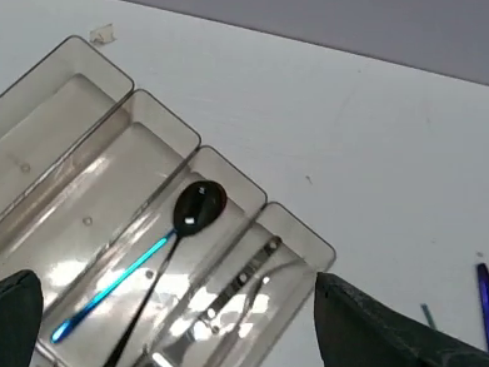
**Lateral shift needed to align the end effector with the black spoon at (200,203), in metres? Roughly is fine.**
0.01 right

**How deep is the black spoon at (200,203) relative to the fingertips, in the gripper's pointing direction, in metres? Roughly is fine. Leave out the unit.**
0.23

